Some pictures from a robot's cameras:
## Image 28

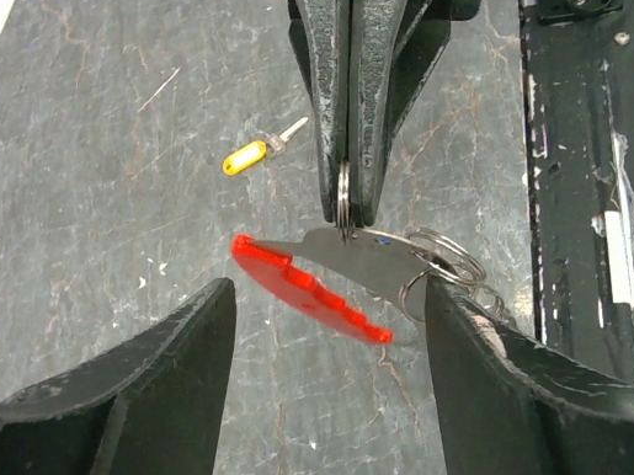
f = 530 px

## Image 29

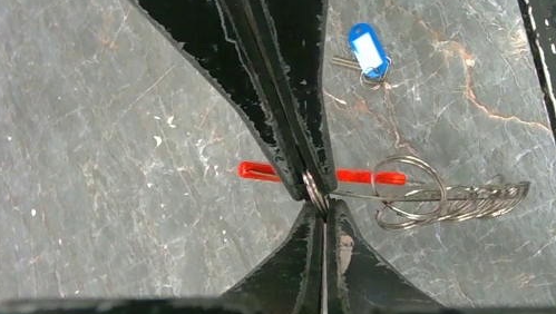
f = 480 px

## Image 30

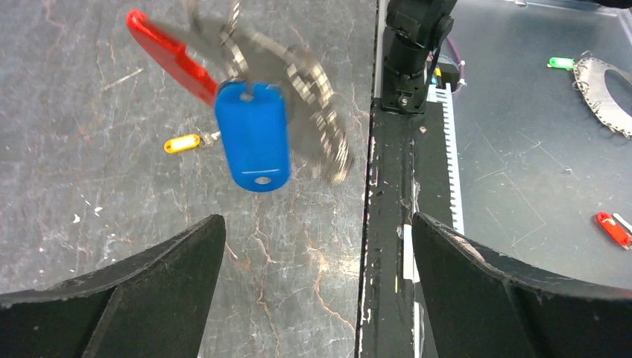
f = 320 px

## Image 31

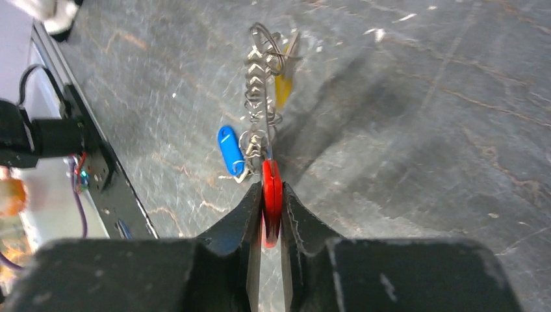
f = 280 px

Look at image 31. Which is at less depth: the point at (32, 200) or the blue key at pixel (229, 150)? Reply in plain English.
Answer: Between the point at (32, 200) and the blue key at pixel (229, 150), the lens is nearest to the blue key at pixel (229, 150).
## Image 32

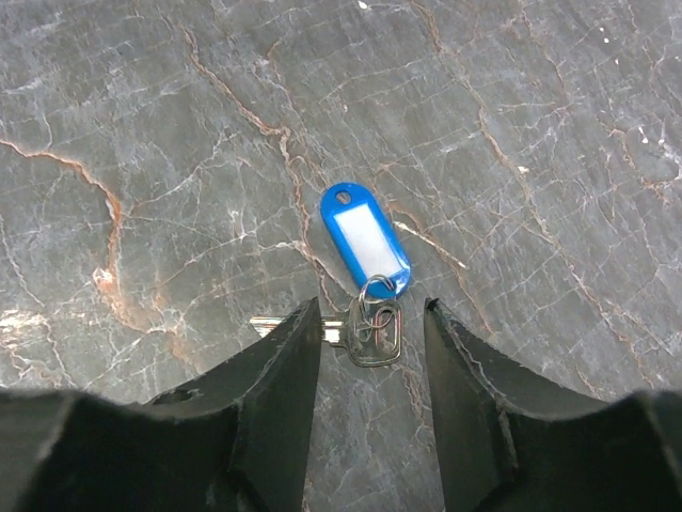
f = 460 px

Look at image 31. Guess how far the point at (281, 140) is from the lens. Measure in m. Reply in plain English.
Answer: The photo places the point at (281, 140) at a depth of 0.228m.
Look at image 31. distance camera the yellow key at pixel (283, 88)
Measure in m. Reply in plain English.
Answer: The depth of the yellow key at pixel (283, 88) is 0.217m.
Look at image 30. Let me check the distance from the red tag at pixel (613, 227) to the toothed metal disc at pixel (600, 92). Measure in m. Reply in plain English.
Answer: The toothed metal disc at pixel (600, 92) lies at a distance from the red tag at pixel (613, 227) of about 0.260m.
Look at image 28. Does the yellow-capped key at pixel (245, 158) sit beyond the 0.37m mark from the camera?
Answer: yes
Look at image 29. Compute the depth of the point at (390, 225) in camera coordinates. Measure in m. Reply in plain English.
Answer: Judging by eye, the point at (390, 225) is 0.369m from the camera.
